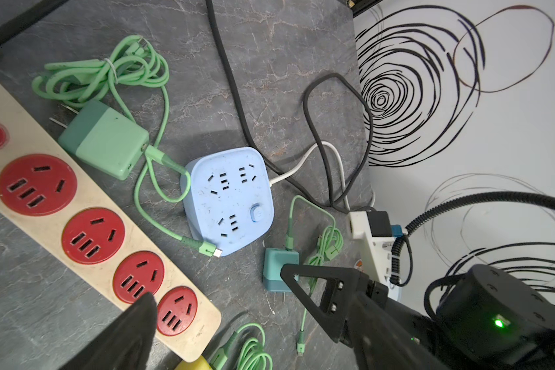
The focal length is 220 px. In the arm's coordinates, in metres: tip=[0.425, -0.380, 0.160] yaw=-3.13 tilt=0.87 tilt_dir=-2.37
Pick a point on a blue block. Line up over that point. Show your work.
Blue block: pixel (229, 200)
Spot straight below the gripper: (160, 249)
Gap right in the image ≈ 0.065 m
Gap up in the image ≈ 0.036 m
Image right, in the arm's axes = (cos(yaw), sin(yaw)) = (cos(-3.13), sin(-3.13)) = (-1.000, -0.012)
Image up, in the arm's axes = (-sin(yaw), cos(yaw)) = (0.012, -1.000)
Move = gap right · image right + gap up · image up = 0.065 · (-1.000, -0.012) + 0.036 · (0.012, -1.000) = (-0.065, -0.037) m
Target = tip + move = (0.425, -0.380) + (-0.065, -0.037) = (0.360, -0.417) m
Length of the move = √((-0.065)² + (-0.037)²) = 0.075 m
Lined up before the move (within 0.02 m)? 0.075 ≥ 0.02, so no
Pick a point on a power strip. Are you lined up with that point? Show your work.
Power strip: pixel (66, 211)
Spot straight below the gripper: (160, 249)
Gap right in the image ≈ -0.063 m
Gap up in the image ≈ 0.032 m
Image right, in the arm's axes = (cos(yaw), sin(yaw)) = (cos(-3.13), sin(-3.13)) = (-1.000, -0.012)
Image up, in the arm's axes = (-sin(yaw), cos(yaw)) = (0.012, -1.000)
Move = gap right · image right + gap up · image up = -0.063 · (-1.000, -0.012) + 0.032 · (0.012, -1.000) = (0.063, -0.031) m
Target = tip + move = (0.425, -0.380) + (0.063, -0.031) = (0.488, -0.411) m
Length of the move = √(0.063² + (-0.031)²) = 0.070 m
Lined up (within 0.02 m)? 0.070 ≥ 0.02, so no
